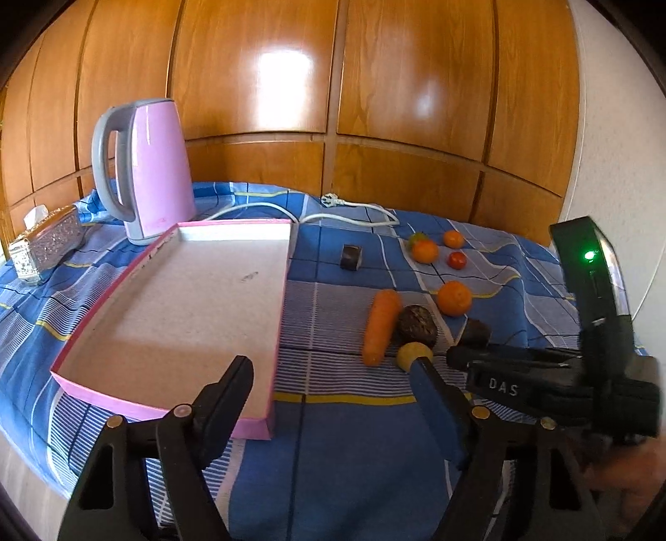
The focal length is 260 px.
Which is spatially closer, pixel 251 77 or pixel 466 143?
pixel 251 77

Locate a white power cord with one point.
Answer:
(366, 206)

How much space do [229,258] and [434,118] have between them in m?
0.517

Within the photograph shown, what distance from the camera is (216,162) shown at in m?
0.486

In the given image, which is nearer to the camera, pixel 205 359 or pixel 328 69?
pixel 205 359

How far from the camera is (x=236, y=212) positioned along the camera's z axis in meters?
0.454

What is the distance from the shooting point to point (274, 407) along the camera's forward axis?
0.487 feet

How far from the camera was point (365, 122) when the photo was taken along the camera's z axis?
0.455 meters

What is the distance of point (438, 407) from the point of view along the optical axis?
0.261ft

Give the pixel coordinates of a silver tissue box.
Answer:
(45, 246)

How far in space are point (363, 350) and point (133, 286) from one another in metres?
0.254

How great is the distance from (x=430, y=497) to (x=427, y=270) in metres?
0.298

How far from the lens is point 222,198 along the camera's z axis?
0.507 meters

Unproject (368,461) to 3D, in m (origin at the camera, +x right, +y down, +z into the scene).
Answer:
(0.022, 0.102, 0.125)

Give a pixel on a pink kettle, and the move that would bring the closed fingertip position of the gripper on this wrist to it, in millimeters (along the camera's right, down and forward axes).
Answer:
(145, 170), offset (-280, -214, 149)

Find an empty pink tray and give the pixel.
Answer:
[279,291]

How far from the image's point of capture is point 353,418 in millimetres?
151

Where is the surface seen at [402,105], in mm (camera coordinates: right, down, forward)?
(154, -398, 430)

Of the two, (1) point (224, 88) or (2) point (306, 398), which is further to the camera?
(1) point (224, 88)

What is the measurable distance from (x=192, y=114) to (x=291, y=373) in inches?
22.97

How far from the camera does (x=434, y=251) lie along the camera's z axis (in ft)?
1.154
